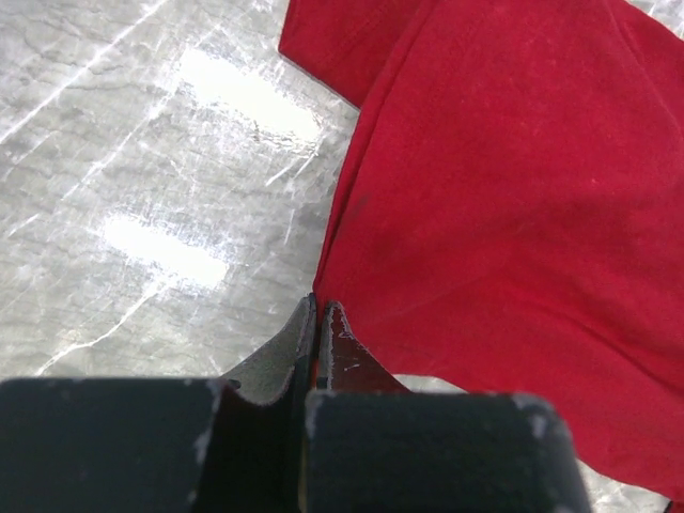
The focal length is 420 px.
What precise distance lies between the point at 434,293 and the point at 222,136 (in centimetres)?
14.1

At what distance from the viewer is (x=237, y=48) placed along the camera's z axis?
21.2 cm

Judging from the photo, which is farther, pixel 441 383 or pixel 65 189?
pixel 441 383

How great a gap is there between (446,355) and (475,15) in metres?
0.18

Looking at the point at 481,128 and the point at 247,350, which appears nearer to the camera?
the point at 481,128

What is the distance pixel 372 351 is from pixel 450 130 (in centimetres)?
12.6

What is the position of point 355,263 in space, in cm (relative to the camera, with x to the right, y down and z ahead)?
(0.7, 0.2, 20.5)

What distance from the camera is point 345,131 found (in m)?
0.23

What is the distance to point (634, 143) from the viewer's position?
0.734 feet

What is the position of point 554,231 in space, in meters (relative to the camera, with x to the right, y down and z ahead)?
(0.120, -0.016, 0.233)

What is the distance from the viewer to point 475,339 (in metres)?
0.25

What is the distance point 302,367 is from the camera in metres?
0.09

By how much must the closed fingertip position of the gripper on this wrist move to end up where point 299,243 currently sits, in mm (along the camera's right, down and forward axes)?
(-17, -27, 88)

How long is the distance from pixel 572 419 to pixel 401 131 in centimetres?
22.4

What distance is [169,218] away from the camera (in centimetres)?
22.4

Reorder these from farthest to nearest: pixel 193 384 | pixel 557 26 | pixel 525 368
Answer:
pixel 525 368 → pixel 557 26 → pixel 193 384

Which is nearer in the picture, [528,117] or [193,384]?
[193,384]

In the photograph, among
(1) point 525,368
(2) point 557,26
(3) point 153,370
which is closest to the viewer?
(2) point 557,26

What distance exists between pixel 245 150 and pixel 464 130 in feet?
0.38

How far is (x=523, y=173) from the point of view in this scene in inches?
8.54

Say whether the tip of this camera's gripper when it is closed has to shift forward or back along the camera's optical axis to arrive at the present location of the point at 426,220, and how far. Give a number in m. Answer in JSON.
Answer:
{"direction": "forward", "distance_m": 0.062}

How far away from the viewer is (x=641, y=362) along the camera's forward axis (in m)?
0.27

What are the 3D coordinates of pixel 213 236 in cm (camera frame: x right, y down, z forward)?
(-7.0, -1.2, 22.9)

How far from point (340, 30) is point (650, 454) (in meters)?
0.35

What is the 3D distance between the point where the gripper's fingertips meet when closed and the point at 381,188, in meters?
0.08

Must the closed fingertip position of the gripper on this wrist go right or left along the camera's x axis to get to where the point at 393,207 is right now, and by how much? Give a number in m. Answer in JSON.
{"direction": "right", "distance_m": 0.032}

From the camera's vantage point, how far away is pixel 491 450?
0.100 ft
